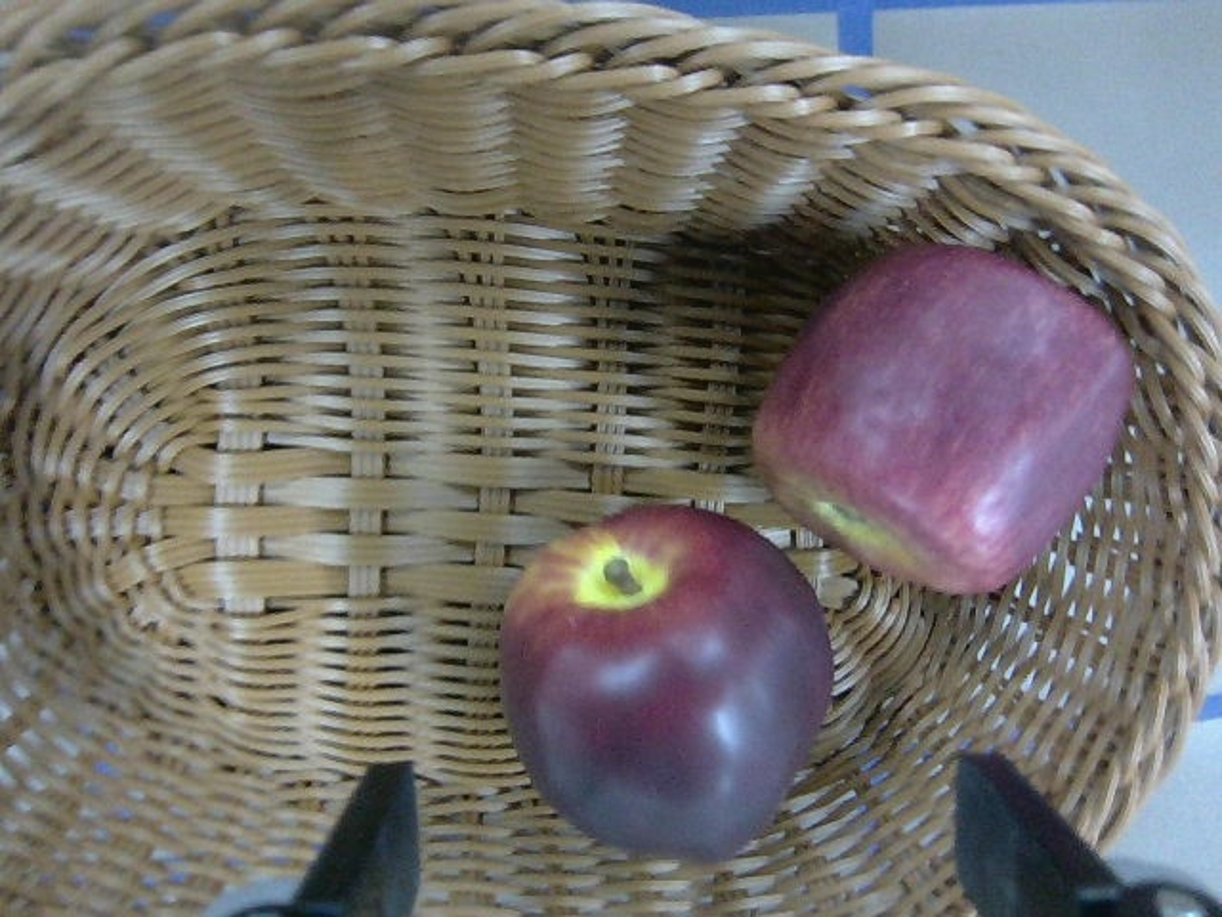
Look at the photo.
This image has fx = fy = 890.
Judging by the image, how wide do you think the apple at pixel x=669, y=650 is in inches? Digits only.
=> 3.0
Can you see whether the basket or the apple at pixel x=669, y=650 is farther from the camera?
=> basket
